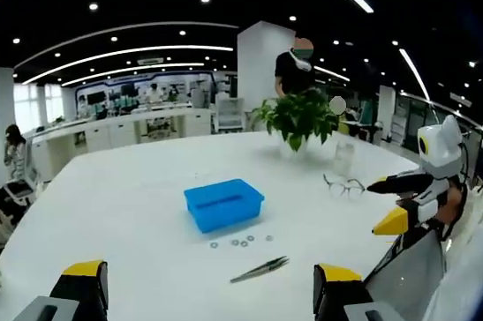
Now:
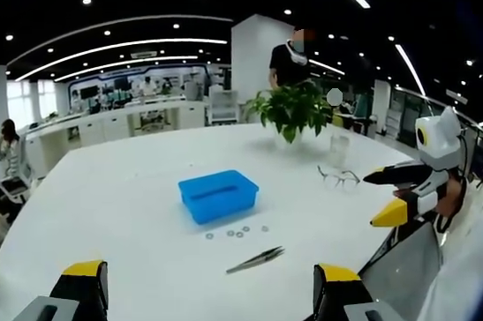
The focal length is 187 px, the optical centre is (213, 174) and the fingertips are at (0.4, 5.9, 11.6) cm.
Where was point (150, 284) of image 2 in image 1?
[153, 289]
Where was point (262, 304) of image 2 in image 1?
[265, 313]
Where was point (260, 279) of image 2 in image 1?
[264, 288]
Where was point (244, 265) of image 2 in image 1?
[248, 275]
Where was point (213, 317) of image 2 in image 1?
out of view
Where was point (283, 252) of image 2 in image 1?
[288, 262]
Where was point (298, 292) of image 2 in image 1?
[301, 301]
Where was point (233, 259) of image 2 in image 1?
[237, 268]
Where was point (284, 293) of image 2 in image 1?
[287, 302]
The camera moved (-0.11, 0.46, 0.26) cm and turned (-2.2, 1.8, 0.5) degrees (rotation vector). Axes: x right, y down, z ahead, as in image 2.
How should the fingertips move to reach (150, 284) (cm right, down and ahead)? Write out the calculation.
In image 1: (153, 289)
Lens distortion: too large to triangulate
Estimated depth ≈ 26.3 cm
Right of the camera ≈ -10.6 cm
Down from the camera ≈ 18.5 cm
Offset = (right, down, depth) - fingertips = (-10.6, 18.5, 26.3) - (0.4, 5.9, 11.6) = (-11.0, 12.6, 14.7) cm
Between the fingers? no
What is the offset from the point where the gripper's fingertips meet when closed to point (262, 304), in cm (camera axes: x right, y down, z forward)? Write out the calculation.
In image 1: (265, 313)
Lens distortion: too large to triangulate
Estimated depth ≈ 22.9 cm
Right of the camera ≈ 7.6 cm
Down from the camera ≈ 20.0 cm
Offset = (right, down, depth) - fingertips = (7.6, 20.0, 22.9) - (0.4, 5.9, 11.6) = (7.2, 14.1, 11.3) cm
Between the fingers? no
